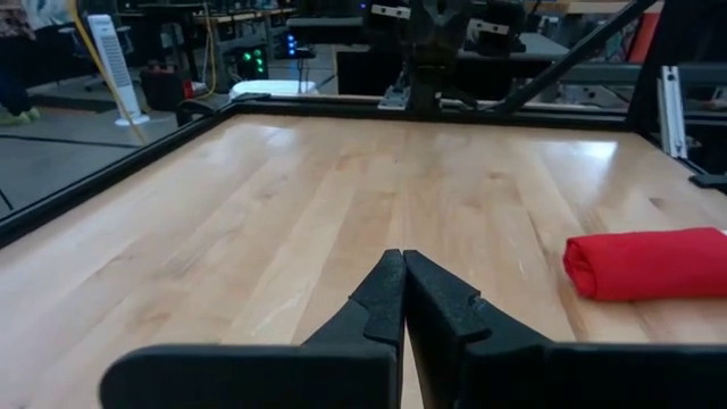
(1) Can you tell me whether pixel (42,114) or the napkin located at (646,264) is closer to the camera?
Solution: napkin located at (646,264)
(2) Which is closer to where the photo was taken from, pixel (95,310) or pixel (334,39)?
Solution: pixel (95,310)
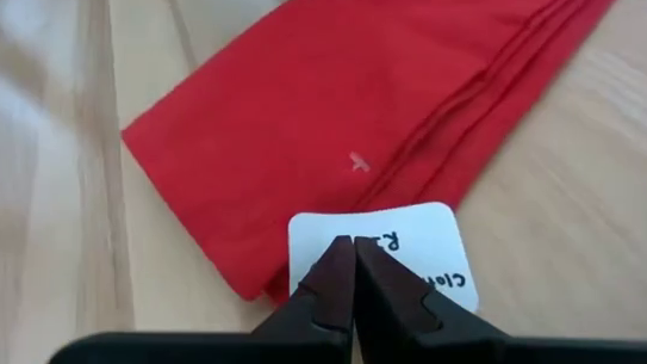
(3) Can you tell me whether pixel (515,72) or the white tag located at (436,254) is closer to the camera?
Solution: white tag located at (436,254)
(4) Which is closer to where the photo was taken from, pixel (236,261) or pixel (512,67)?
Solution: pixel (236,261)
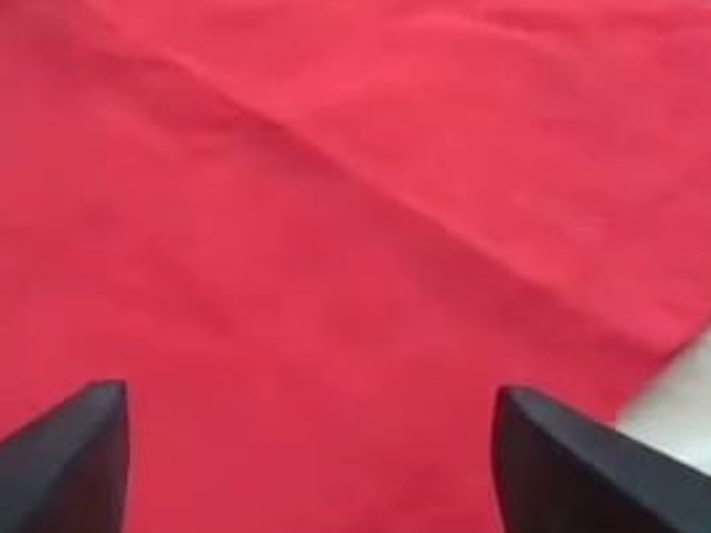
(5) Can you tell me whether pixel (187,364) or pixel (707,46) is closer to the camera?
Solution: pixel (187,364)
(6) Which is closer to where the photo was taken from, pixel (338,441) or the napkin located at (179,239)?
Solution: pixel (338,441)
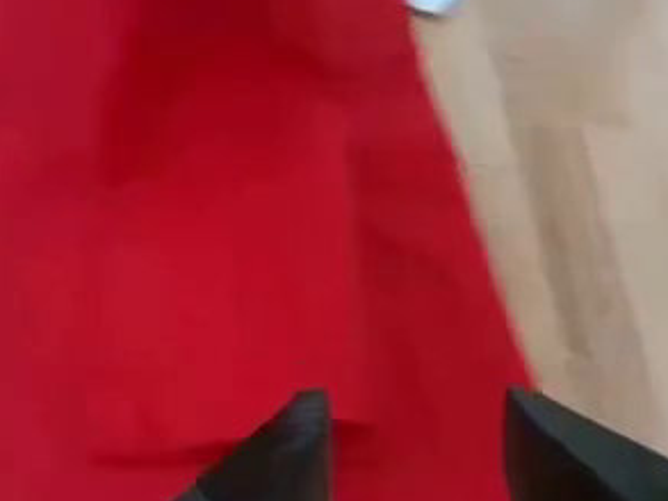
(7) Can you tell me whether pixel (354,62) or pixel (147,463) is closer to the camera?
Solution: pixel (147,463)
(8) Which is closer to where the photo was taken from, pixel (37,167) or pixel (44,429)?
Solution: pixel (44,429)
